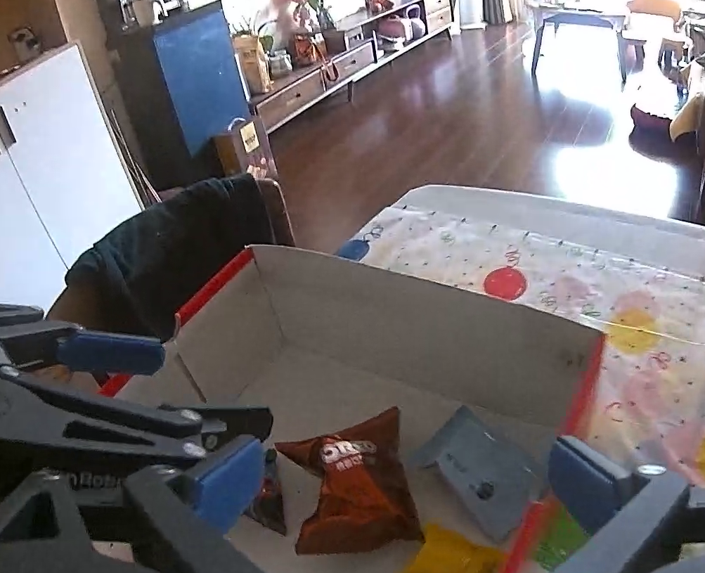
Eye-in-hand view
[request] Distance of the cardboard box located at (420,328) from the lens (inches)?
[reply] The depth is 14.2 in.
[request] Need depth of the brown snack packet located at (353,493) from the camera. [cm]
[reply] Close to 29.2 cm.
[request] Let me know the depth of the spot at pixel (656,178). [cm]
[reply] About 195.1 cm.
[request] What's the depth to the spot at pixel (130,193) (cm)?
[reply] 194.4 cm.
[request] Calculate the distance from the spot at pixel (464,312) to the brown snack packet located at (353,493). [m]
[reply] That's roughly 0.133 m.
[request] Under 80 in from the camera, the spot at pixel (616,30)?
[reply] no
